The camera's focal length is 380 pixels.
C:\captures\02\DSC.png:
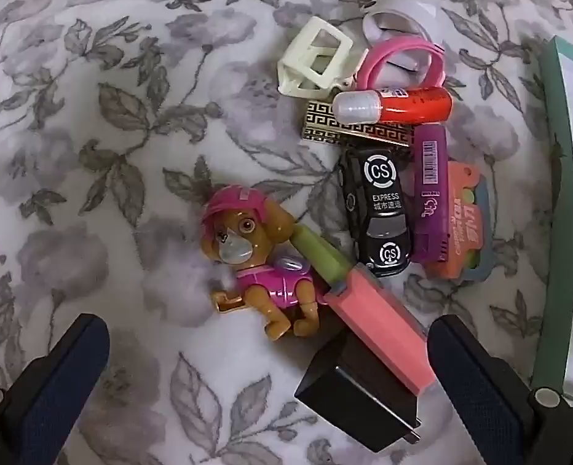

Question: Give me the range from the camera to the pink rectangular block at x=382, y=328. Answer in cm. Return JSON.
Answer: {"result_cm": 16.0}

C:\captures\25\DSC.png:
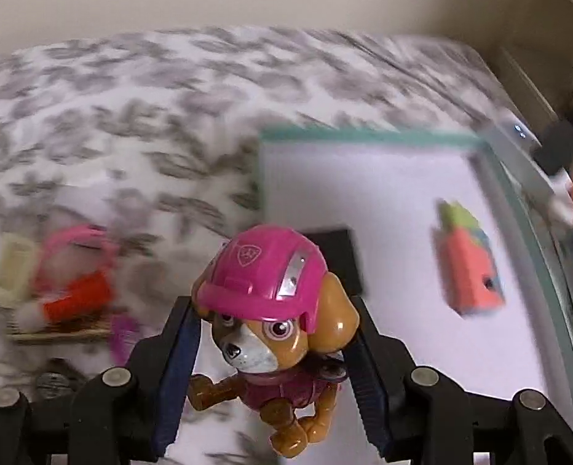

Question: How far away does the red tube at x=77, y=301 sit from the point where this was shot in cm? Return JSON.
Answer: {"result_cm": 20.9}

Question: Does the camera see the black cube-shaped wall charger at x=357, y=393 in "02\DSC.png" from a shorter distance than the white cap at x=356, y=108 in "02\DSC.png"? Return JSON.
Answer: {"result": true}

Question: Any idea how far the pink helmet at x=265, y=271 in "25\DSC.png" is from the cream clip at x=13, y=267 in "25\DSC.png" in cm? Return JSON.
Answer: {"result_cm": 23.3}

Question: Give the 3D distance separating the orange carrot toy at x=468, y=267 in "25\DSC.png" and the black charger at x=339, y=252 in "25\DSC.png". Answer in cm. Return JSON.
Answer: {"result_cm": 10.3}

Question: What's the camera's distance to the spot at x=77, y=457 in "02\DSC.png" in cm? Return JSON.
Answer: {"result_cm": 16.1}

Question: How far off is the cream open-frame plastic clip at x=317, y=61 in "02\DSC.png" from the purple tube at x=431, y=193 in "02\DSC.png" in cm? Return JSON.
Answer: {"result_cm": 10.5}

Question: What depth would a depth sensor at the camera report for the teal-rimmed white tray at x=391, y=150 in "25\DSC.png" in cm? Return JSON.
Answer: {"result_cm": 33.7}

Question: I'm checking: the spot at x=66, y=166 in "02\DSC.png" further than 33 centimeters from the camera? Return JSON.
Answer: {"result": false}

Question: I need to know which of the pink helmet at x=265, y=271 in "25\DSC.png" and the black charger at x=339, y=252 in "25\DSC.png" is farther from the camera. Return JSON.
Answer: {"result": "black charger"}

